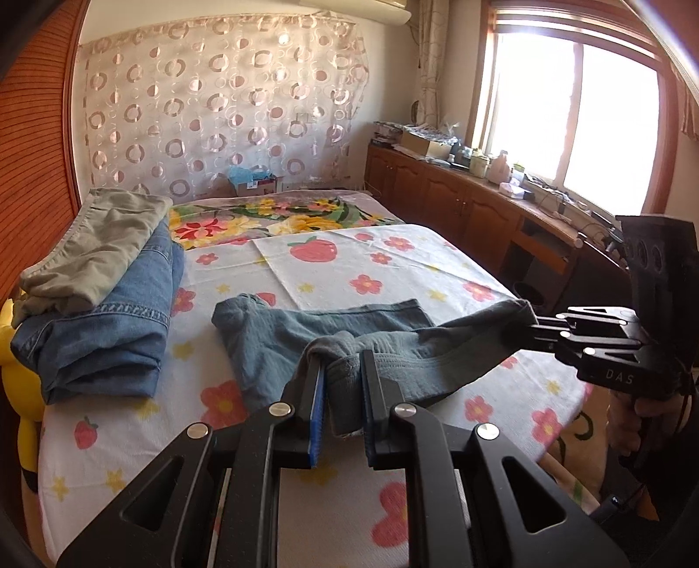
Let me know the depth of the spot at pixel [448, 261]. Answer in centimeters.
45.2 centimeters
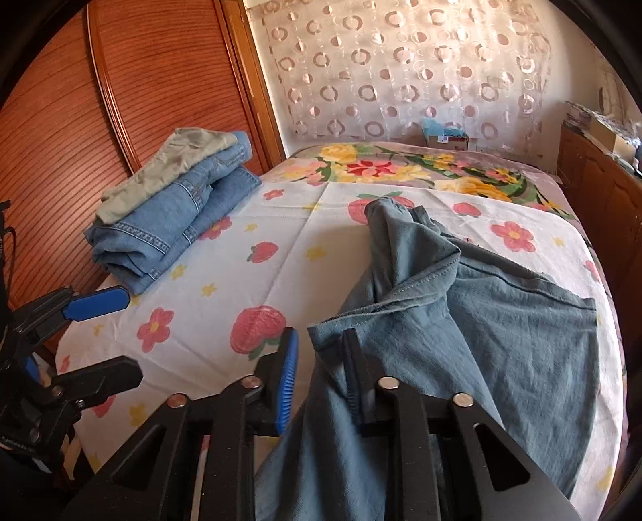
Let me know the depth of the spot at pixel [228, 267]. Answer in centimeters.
21.3 centimeters
